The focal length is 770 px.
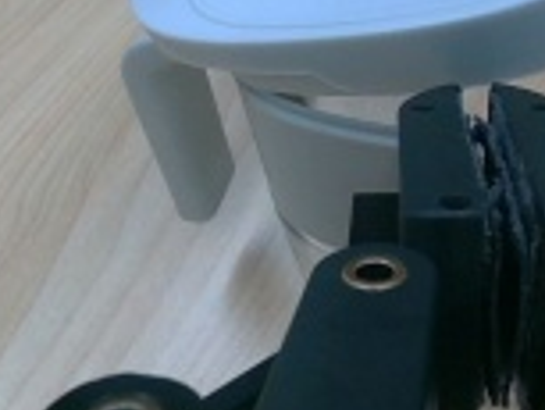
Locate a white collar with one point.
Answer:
(322, 155)

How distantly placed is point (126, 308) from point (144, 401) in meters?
0.169

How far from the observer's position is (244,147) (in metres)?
0.257

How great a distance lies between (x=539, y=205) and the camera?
0.077 m

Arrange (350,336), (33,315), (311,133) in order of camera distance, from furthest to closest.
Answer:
(33,315) > (311,133) > (350,336)

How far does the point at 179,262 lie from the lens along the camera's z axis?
0.774ft

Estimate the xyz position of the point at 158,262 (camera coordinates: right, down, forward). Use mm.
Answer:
(-32, 16, 238)

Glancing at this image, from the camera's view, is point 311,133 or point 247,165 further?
point 247,165

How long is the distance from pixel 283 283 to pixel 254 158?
48 millimetres

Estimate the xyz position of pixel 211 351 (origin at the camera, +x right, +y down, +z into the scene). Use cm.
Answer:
(-1.5, 3.9, 21.6)

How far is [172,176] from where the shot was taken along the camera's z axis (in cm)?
22.2

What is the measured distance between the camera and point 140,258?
0.240 m

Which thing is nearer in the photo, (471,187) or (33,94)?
(471,187)

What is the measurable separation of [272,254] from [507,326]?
15.0 centimetres

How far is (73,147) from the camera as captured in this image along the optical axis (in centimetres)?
27.3

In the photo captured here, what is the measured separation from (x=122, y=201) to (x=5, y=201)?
0.039 m

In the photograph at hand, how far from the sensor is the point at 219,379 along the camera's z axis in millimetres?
211

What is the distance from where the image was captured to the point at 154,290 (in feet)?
0.760
